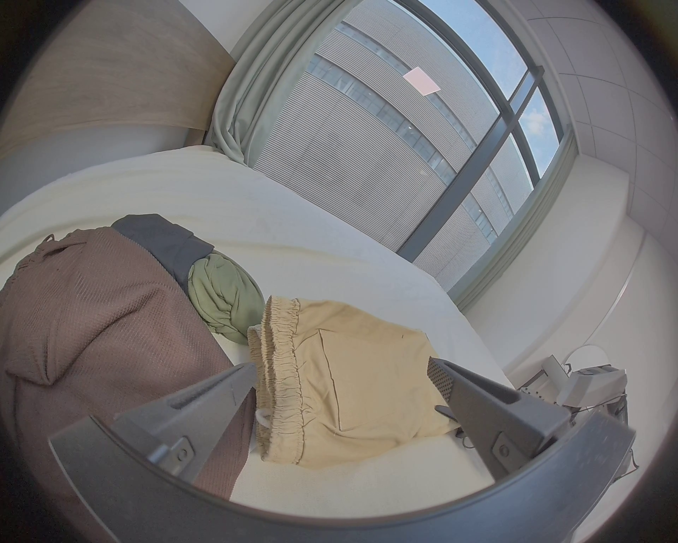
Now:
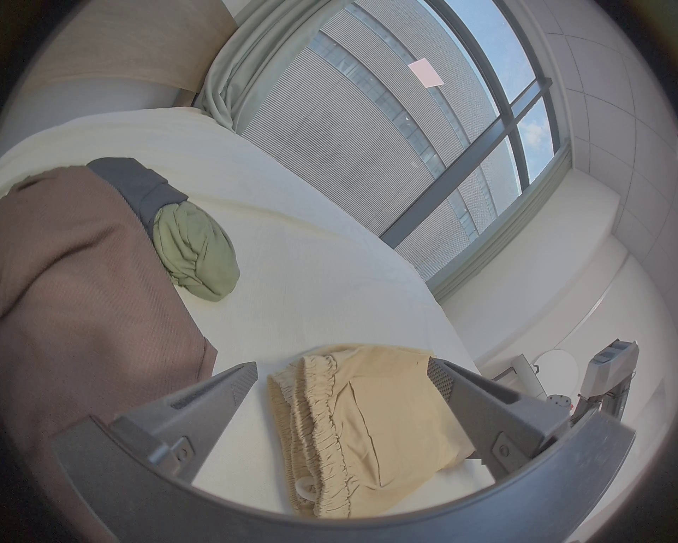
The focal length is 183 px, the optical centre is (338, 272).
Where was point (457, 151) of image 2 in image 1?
[464, 153]
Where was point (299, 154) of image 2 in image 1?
[310, 178]
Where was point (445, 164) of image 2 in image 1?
[454, 169]
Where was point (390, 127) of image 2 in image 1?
[394, 140]
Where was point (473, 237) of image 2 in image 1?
[491, 238]
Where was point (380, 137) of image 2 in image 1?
[387, 151]
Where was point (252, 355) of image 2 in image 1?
hidden
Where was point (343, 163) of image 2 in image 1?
[353, 182]
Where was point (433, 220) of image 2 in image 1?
[449, 226]
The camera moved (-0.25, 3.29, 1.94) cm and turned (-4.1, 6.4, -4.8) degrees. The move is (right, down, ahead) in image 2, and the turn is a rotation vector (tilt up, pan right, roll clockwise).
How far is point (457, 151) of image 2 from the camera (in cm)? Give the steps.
In image 1: (464, 153)
Lens distortion: too large to triangulate
Depth ≈ 113.0 cm
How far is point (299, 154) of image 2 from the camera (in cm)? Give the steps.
In image 1: (310, 178)
Lens distortion: too large to triangulate
Depth ≈ 97.1 cm
